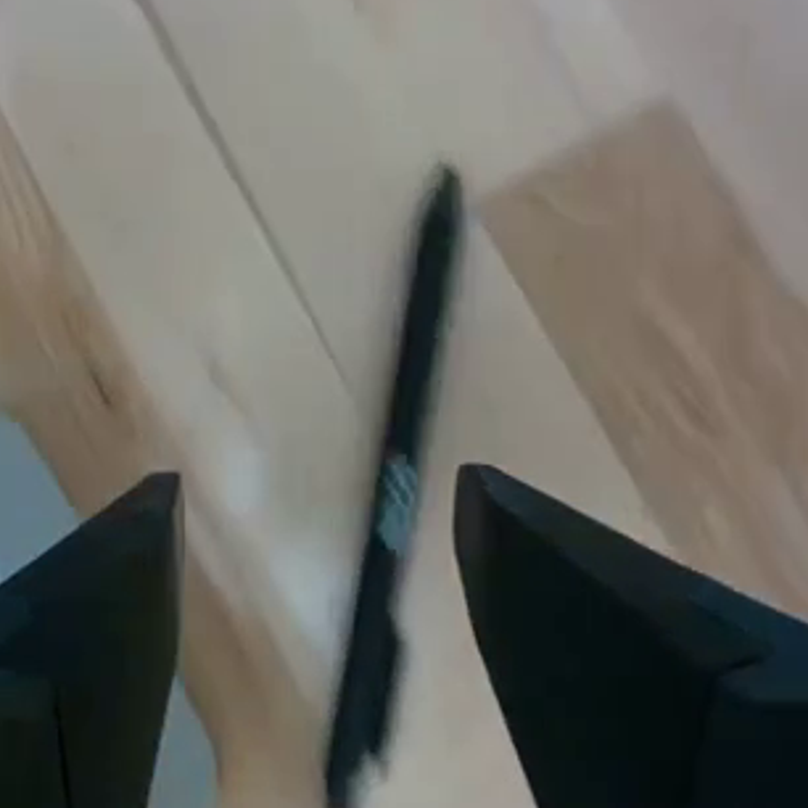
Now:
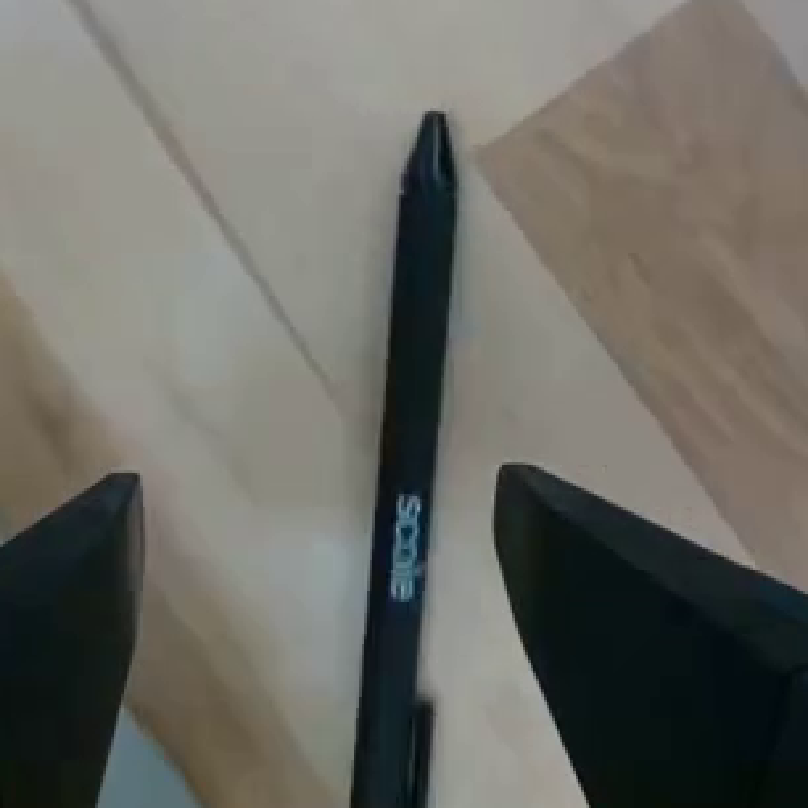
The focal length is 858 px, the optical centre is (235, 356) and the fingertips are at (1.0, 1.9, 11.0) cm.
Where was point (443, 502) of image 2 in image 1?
[431, 469]
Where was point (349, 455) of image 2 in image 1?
[354, 427]
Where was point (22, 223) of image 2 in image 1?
[98, 216]
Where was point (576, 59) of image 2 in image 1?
[554, 134]
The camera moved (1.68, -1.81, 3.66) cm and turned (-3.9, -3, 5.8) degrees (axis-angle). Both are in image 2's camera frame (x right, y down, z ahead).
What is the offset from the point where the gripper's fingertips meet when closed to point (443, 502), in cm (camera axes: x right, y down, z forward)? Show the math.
Match in image 1: (431, 469)
Lens distortion: small
Without the rotation = (431, 469) rotated by (3.9, 3, -5.8) degrees = (485, 388)
Shift in y = 388 − 502 = -114 px
Pixels from centre = 388 − 356 = 32 px
Depth = (focal length × move down − pixels from centre × move ahead) ÷ shift = (858 × (-1.81) − 32 × 3.66) ÷ (-114) = (-1552.98 − 117.12) ÷ (-114) = -1670.1 ÷ (-114) = 14.6 cm
Right of the camera = (x − centre x) × depth ÷ focal length = (443 − 235) × 14.6 ÷ 858 = 3.5 cm
Down from the camera = (y − centre y) × depth ÷ focal length = (502 − 356) × 14.6 ÷ 858 = 2.5 cm
Offset = (right, down, depth) − fingertips = (3.5, 2.5, 14.6) − (1.0, 1.9, 11.0) = (2.5, 0.6, 3.6) cm
Is that point where the fingertips would close? no
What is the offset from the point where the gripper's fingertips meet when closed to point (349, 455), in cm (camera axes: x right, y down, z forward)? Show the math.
Match in image 1: (354, 427)
Lens distortion: small
Without the rotation = (354, 427) rotated by (3.9, 3, -5.8) degrees = (403, 354)
Shift in y = 354 − 455 = -101 px
Pixels from centre = 354 − 356 = -2 px
Depth = (focal length × move down − pixels from centre × move ahead) ÷ shift = (858 × (-1.81) − (-2) × 3.66) ÷ (-101) = (-1552.98 − (-7.32)) ÷ (-101) = -1545.66 ÷ (-101) = 15.3 cm
Right of the camera = (x − centre x) × depth ÷ focal length = (349 − 235) × 15.3 ÷ 858 = 2.0 cm
Down from the camera = (y − centre y) × depth ÷ focal length = (455 − 356) × 15.3 ÷ 858 = 1.8 cm
Offset = (right, down, depth) − fingertips = (2.0, 1.8, 15.3) − (1.0, 1.9, 11.0) = (1.0, -0.1, 4.3) cm
Is that point where the fingertips would close? no
